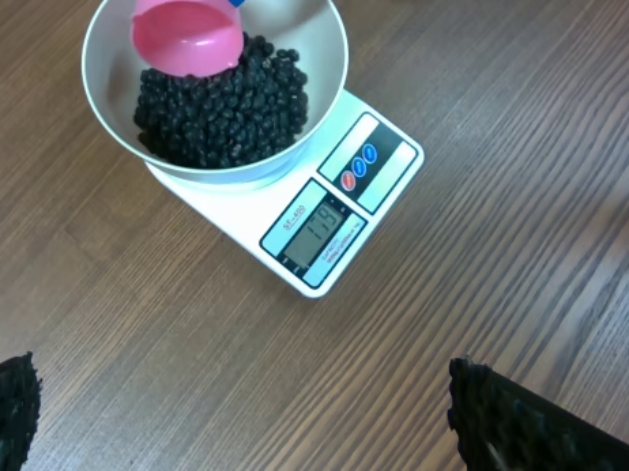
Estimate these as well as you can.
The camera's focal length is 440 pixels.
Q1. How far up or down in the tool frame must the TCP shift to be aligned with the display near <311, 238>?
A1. 8.1 cm down

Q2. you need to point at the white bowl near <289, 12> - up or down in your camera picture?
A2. Up

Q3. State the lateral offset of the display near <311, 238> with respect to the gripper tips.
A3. 4.3 cm to the right

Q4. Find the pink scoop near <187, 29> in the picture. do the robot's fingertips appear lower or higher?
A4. Lower

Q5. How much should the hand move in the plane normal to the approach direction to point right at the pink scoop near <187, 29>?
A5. 4.3 cm to the left, then 6.2 cm up

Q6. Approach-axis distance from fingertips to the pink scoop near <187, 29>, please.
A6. 24.0 cm

